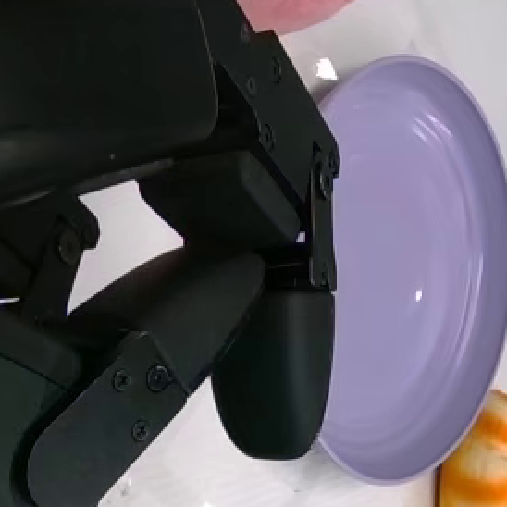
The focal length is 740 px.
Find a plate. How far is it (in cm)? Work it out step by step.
Location: (424, 200)
Edge pixels: (416, 474), (418, 58)
Size in the image = sqrt((418 - 416)^2 + (474 - 58)^2) = 416 px
Actual size ≈ 20.1 cm
Depth = focal length * actual size / size in the image = 740 * 20.1 / 416 = 35.8 cm
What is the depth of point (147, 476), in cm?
28.0
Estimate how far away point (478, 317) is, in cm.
41.2
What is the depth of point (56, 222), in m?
0.12
